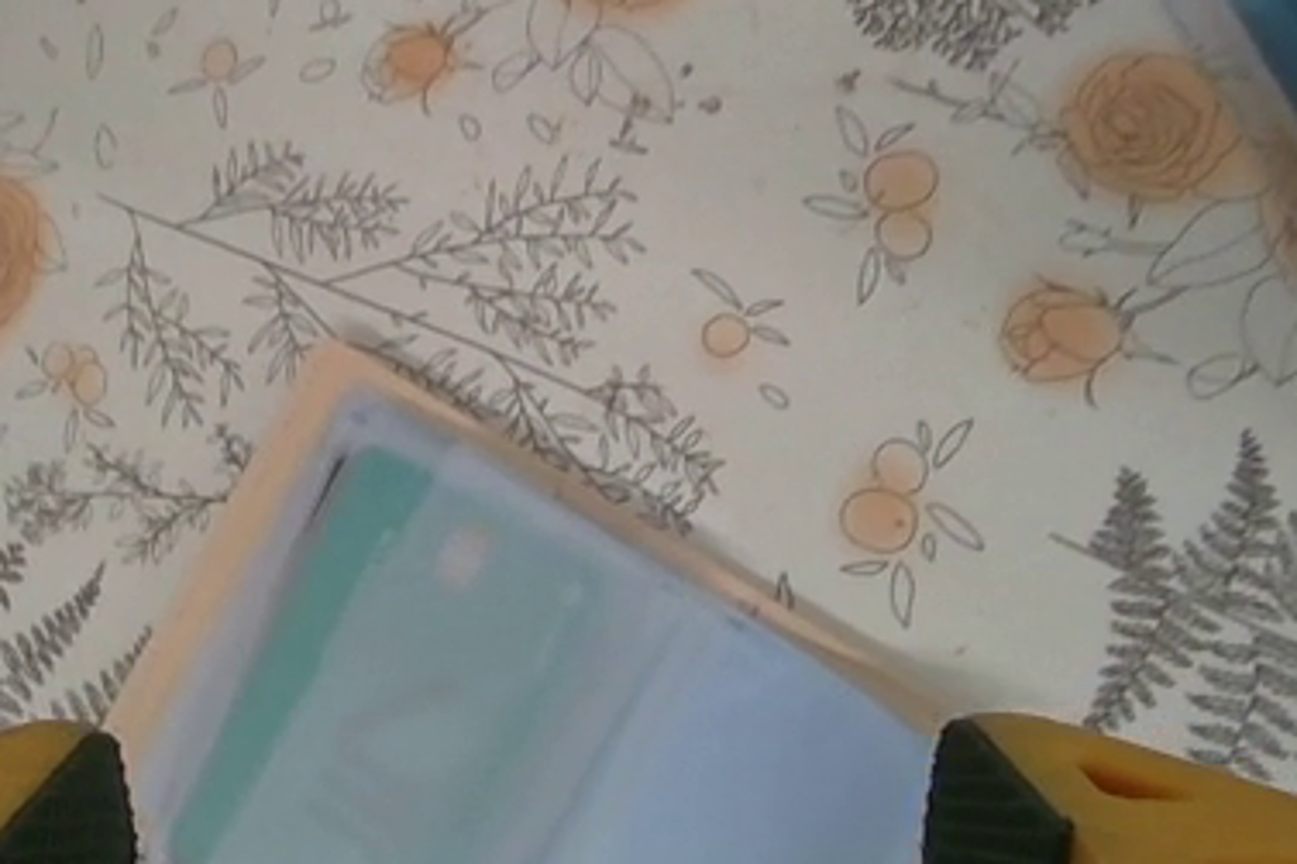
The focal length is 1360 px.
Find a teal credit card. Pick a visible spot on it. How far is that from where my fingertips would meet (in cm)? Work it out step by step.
Where the fingertips would meet: pixel (531, 787), depth ≈ 9.4 cm
Teal credit card: pixel (356, 796), depth ≈ 24.7 cm
Forward = object depth - fingertip depth = 24.7 - 9.4 = 15.3 cm
Right of the fingertips ≈ -3.1 cm
Down from the fingertips ≈ 5.8 cm
Straight-line distance = √(forward² + right² + down²) = √(15.3² + (-3.1)² + 5.8²) = 16.7 cm
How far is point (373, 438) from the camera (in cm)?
25.9
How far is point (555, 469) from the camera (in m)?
0.259
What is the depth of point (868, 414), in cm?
24.1
